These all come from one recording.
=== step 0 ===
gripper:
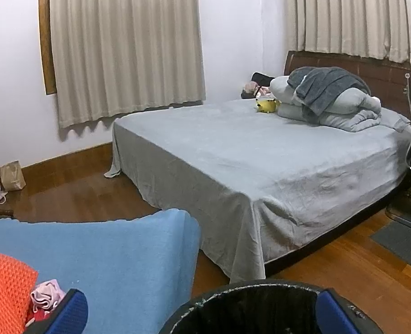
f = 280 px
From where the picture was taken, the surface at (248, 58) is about 3.24 m away.
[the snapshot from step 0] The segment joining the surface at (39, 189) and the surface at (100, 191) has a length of 0.69 m.
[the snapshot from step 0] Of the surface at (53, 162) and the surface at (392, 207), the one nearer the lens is the surface at (392, 207).
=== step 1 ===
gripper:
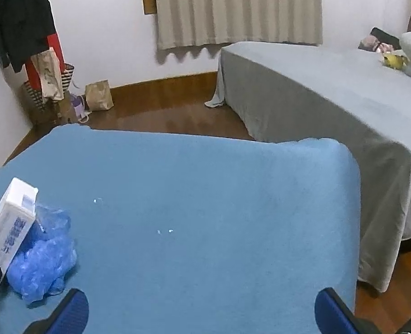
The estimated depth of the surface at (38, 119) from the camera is 1.73 m.
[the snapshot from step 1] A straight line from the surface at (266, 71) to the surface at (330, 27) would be 1.78 m long.
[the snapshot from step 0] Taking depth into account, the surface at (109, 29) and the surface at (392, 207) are 2.75 m apart.
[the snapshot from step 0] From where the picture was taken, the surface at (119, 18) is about 2.30 m away.
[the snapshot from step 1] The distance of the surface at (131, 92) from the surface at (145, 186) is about 2.24 m.
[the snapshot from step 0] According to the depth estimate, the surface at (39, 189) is 2.16 m from the camera.
